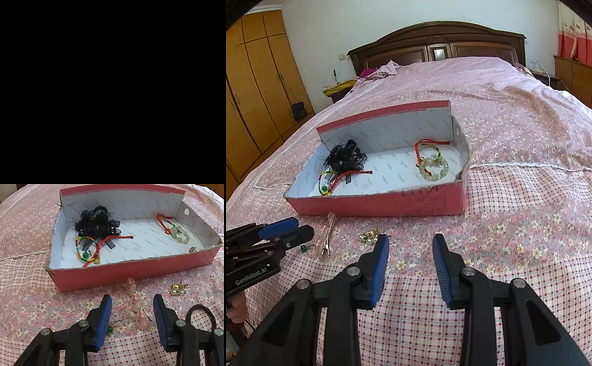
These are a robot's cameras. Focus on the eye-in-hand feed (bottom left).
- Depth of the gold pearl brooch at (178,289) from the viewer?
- ~166 millimetres.
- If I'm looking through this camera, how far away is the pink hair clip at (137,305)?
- ~151 millimetres.
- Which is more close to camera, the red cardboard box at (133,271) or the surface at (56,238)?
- The red cardboard box at (133,271).
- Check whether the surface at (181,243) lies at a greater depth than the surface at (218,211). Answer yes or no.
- No.
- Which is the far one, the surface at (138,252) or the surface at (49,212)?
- The surface at (49,212).
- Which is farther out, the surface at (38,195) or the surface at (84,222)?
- The surface at (38,195).
